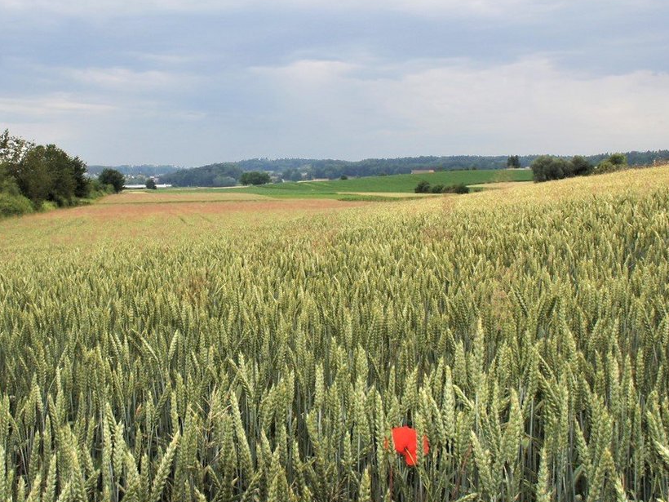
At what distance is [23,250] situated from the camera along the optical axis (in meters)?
22.1

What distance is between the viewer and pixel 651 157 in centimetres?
5177

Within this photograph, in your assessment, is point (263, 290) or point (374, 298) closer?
point (374, 298)

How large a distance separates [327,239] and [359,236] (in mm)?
432

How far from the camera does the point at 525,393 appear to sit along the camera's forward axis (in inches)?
82.3

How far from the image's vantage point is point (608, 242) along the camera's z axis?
15.1 feet

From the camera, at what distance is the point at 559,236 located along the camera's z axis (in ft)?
18.6

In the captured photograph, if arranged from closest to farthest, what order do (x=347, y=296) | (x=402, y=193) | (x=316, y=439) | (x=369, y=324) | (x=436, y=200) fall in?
1. (x=316, y=439)
2. (x=369, y=324)
3. (x=347, y=296)
4. (x=436, y=200)
5. (x=402, y=193)

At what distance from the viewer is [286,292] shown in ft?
12.3

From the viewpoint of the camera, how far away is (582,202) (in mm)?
10426

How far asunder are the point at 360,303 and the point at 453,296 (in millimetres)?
470

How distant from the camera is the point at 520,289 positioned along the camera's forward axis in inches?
121

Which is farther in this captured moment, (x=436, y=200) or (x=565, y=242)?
(x=436, y=200)

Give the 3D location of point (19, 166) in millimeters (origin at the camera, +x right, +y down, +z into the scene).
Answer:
(-32138, -8622, 69414)

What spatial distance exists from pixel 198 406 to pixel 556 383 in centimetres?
105

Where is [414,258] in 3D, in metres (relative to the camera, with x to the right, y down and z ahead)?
(0.63, 0.06, 5.17)

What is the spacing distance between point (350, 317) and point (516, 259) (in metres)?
2.39

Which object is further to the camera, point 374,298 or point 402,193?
point 402,193

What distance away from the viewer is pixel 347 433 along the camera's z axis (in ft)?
5.28

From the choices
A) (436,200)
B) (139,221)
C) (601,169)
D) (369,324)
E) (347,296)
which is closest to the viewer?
(369,324)

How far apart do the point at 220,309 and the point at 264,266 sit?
1960 millimetres

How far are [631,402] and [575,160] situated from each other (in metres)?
70.2

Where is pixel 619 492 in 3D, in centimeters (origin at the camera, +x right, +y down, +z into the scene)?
(50, 42, 112)
